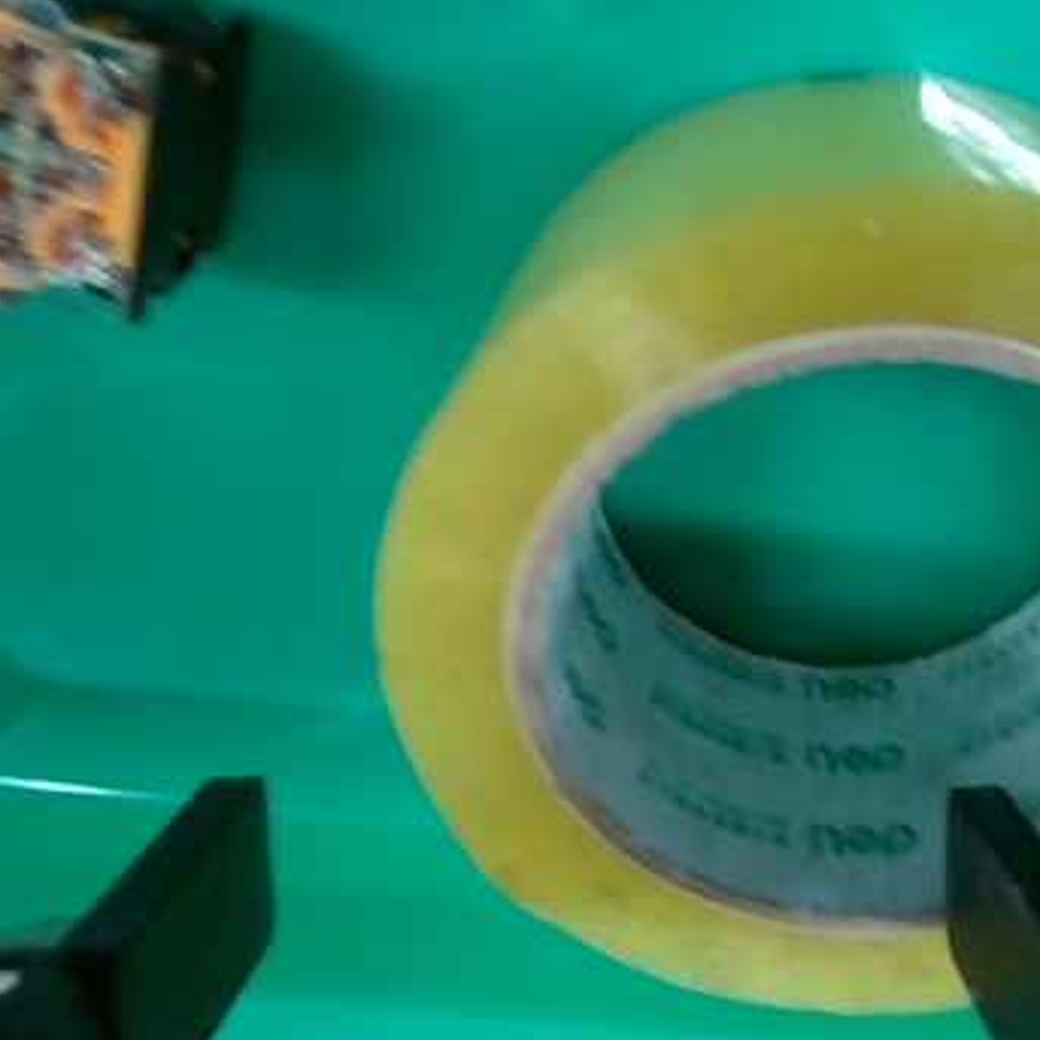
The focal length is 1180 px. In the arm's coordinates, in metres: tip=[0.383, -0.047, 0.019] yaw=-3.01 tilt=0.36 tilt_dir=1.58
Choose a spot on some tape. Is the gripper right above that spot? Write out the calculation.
Tape: at (892, 595)
Going straight down, the gripper lands at: (614, 797)
Offset right in the image: about 0.041 m
Offset up in the image: about 0.014 m
Image right, in the arm's axes = (cos(yaw), sin(yaw)) = (cos(-3.01), sin(-3.01)) = (-0.991, -0.131)
Image up, in the arm's axes = (-sin(yaw), cos(yaw)) = (0.131, -0.991)
Move = offset right * image right + offset up * image up = 0.041 * (-0.991, -0.131) + 0.014 * (0.131, -0.991) = (-0.039, -0.019) m
New position = tip + move = (0.383, -0.047) + (-0.039, -0.019) = (0.344, -0.066) m
Distance to move = sqrt((-0.039)^2 + (-0.019)^2) = 0.043 m
Lined up (within 0.02 m)? 0.043 >= 0.02, so no
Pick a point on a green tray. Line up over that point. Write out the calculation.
Green tray: at (471, 10)
Going straight down, the gripper lands at: (614, 797)
Offset right in the image: about -0.016 m
Offset up in the image: about 0.102 m
Image right, in the arm's axes = (cos(yaw), sin(yaw)) = (cos(-3.01), sin(-3.01)) = (-0.991, -0.131)
Image up, in the arm's axes = (-sin(yaw), cos(yaw)) = (0.131, -0.991)
Move = offset right * image right + offset up * image up = -0.016 * (-0.991, -0.131) + 0.102 * (0.131, -0.991) = (0.029, -0.099) m
New position = tip + move = (0.383, -0.047) + (0.029, -0.099) = (0.412, -0.146) m
Distance to move = sqrt(0.029^2 + (-0.099)^2) = 0.103 m
Lined up before the move (within 0.02 m)? 0.103 >= 0.02, so no
